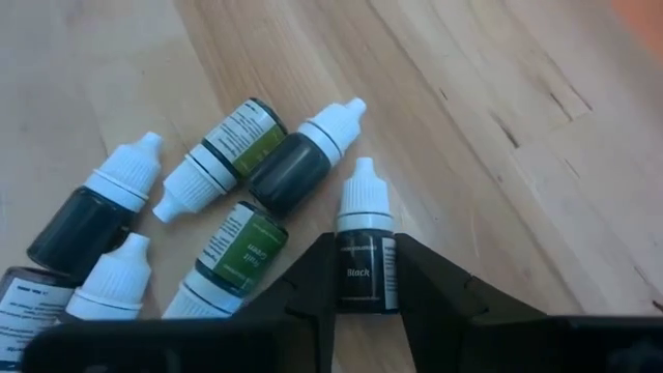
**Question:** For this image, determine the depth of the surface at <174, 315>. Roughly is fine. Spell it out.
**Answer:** Nine centimetres

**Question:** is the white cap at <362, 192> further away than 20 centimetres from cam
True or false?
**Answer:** False

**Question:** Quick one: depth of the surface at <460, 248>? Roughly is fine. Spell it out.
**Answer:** Eleven centimetres

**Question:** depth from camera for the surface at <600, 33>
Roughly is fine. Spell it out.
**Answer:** Fourteen centimetres

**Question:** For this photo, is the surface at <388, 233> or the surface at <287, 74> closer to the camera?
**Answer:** The surface at <388, 233>

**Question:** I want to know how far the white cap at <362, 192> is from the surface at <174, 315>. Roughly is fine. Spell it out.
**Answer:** Six centimetres

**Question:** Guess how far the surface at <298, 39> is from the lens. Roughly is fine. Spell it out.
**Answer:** Fourteen centimetres

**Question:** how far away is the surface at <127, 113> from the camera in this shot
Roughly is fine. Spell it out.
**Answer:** Thirteen centimetres

